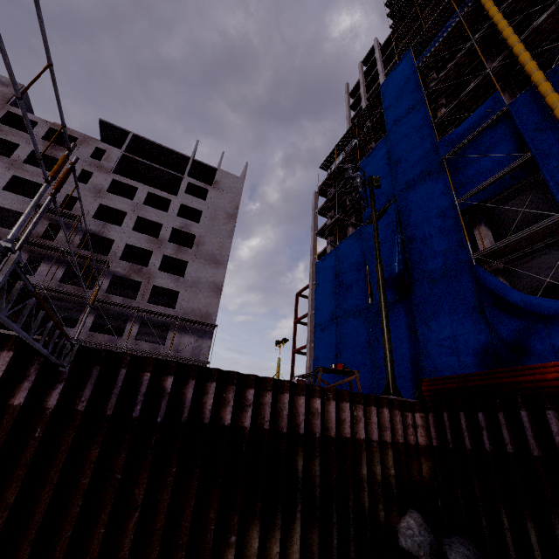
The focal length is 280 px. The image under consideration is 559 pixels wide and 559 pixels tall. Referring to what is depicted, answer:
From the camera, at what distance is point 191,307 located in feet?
103

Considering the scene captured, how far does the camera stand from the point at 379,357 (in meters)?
19.2

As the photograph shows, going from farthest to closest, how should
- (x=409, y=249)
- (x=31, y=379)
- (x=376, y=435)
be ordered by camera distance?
(x=409, y=249)
(x=376, y=435)
(x=31, y=379)

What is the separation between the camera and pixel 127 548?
500 cm

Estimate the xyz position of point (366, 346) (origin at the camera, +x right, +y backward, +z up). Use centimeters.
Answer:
(643, -2069, -495)

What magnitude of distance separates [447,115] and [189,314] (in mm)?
29340

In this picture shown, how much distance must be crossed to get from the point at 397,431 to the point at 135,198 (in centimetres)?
3590

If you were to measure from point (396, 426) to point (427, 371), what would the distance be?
8487 mm

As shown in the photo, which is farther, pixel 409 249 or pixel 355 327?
pixel 355 327

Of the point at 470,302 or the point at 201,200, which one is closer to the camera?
the point at 470,302

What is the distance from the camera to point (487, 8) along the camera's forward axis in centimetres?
1848

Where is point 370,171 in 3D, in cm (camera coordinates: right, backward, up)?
(876, -2683, 1035)

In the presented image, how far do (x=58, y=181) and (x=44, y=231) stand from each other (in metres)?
33.1

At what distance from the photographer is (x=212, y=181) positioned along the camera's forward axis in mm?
43750

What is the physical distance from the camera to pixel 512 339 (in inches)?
486

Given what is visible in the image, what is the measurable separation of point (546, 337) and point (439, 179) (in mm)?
11796

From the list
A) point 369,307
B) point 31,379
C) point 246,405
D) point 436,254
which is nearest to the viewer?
point 31,379

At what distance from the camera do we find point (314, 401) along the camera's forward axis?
25.5 feet

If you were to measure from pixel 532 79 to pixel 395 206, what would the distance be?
9.64m

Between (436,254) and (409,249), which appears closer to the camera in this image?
(436,254)

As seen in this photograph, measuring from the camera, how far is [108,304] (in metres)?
27.5

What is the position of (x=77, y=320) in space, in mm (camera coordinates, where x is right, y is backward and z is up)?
(-23828, -32938, -4889)

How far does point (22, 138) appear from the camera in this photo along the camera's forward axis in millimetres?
30781
